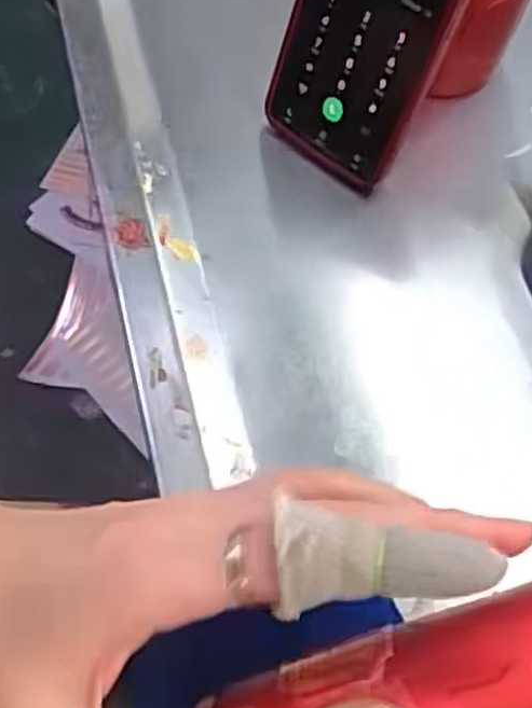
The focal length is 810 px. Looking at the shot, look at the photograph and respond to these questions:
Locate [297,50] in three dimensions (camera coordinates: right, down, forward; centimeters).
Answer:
(1.6, -15.7, 42.5)

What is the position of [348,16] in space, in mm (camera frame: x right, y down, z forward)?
(39, -163, 399)

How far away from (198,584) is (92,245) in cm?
57.7

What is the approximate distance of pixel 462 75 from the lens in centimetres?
45.9

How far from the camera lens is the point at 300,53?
425 millimetres

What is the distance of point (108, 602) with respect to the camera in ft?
0.699

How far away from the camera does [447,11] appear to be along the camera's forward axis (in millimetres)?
372

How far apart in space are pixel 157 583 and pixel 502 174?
33.2 cm

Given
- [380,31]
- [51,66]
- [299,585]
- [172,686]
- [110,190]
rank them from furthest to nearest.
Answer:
[51,66]
[110,190]
[380,31]
[172,686]
[299,585]

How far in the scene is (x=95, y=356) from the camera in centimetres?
67.1

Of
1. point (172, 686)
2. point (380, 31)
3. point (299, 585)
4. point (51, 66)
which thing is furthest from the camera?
point (51, 66)

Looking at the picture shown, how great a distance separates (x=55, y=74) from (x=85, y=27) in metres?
1.013

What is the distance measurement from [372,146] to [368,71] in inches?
1.45

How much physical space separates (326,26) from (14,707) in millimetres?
338

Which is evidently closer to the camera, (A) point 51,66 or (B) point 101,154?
(B) point 101,154

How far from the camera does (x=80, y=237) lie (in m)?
0.754

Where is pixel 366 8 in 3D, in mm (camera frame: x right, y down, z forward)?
(47, -164, 391)

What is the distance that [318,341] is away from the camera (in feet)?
1.298

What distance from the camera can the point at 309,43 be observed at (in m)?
0.420

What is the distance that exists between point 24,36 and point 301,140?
4.133ft

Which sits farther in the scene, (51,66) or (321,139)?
(51,66)

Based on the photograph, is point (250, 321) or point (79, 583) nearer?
point (79, 583)

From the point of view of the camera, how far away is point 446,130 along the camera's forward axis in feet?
1.545
